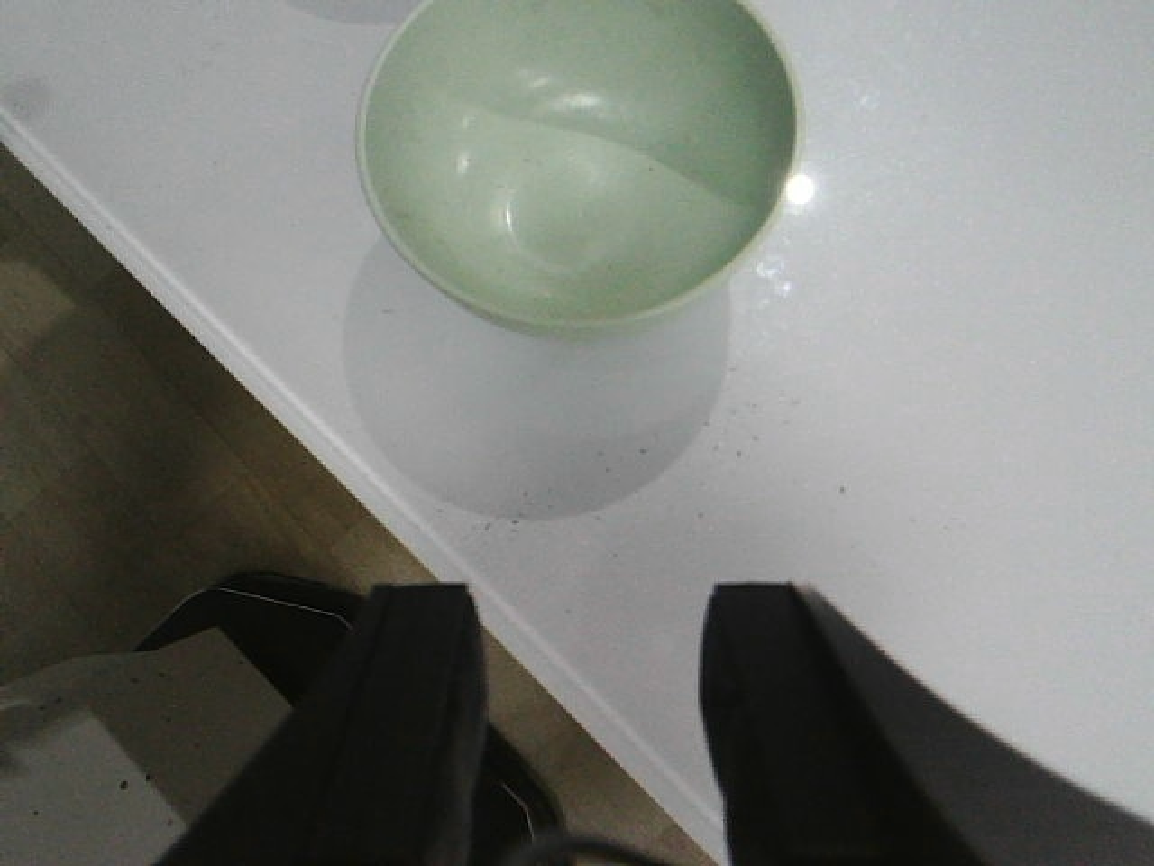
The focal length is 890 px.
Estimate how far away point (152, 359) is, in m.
1.241
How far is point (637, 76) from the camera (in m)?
0.310
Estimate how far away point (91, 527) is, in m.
1.178
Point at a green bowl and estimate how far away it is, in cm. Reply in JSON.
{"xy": [574, 161], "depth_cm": 31.9}
